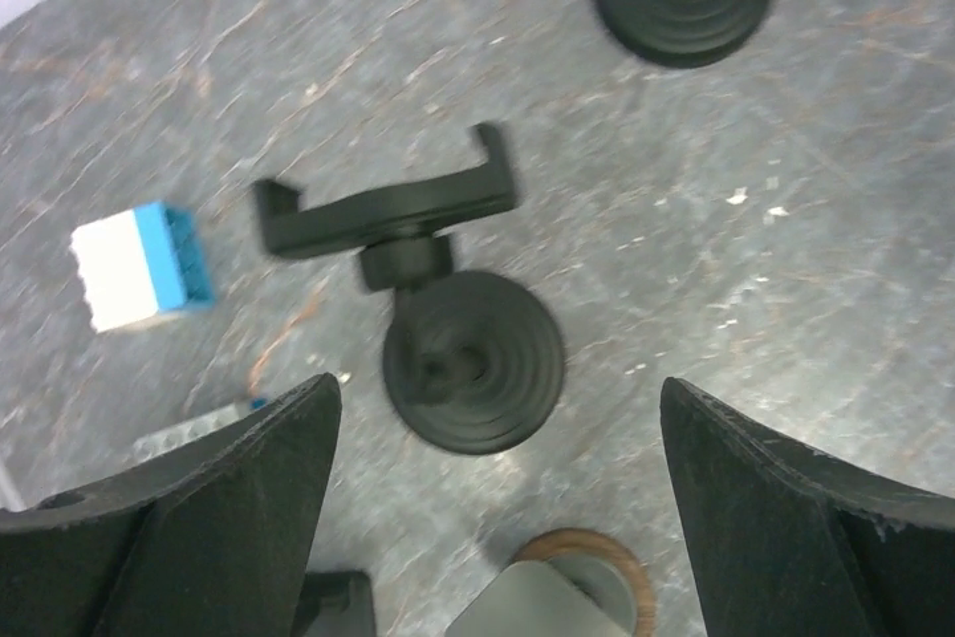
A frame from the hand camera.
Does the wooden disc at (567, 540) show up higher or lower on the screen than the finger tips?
lower
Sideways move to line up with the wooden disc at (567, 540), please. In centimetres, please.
right 3.8 cm
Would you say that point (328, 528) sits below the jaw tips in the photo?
yes
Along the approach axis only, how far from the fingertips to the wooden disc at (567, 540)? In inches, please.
1.4 in
